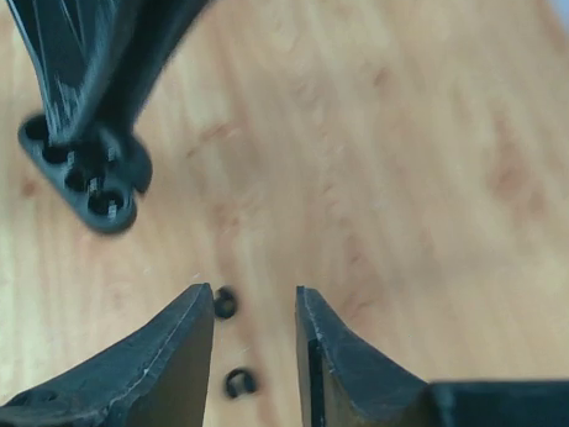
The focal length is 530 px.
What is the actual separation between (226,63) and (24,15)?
34.6cm

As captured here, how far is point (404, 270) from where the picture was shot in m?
0.465

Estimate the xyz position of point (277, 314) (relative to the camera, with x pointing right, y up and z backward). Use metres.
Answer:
(-0.006, -0.083, -0.433)

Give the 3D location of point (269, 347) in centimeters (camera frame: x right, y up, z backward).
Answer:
(-1.2, -10.8, -42.2)

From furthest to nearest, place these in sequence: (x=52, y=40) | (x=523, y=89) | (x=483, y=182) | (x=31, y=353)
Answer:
(x=523, y=89), (x=483, y=182), (x=31, y=353), (x=52, y=40)

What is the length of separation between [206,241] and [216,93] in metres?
0.153

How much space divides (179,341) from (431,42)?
0.551 m

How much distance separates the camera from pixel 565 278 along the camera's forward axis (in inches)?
19.09

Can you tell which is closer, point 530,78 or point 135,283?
point 135,283

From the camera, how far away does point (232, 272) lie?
443 millimetres

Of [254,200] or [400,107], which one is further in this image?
[400,107]

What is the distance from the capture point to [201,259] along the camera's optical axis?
444 millimetres

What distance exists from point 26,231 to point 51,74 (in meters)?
0.272

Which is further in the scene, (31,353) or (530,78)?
(530,78)

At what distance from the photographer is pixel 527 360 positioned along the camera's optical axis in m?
0.447

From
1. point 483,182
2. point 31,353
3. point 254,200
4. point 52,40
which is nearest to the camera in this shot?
point 52,40

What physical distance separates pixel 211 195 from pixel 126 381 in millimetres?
394

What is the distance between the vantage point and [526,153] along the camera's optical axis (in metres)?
0.536

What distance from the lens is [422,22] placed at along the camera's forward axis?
1.926 ft

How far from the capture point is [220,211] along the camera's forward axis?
0.464 meters

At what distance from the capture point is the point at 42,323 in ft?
1.326

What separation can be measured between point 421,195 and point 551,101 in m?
0.196

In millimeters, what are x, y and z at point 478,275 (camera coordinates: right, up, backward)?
(173, -56, -473)
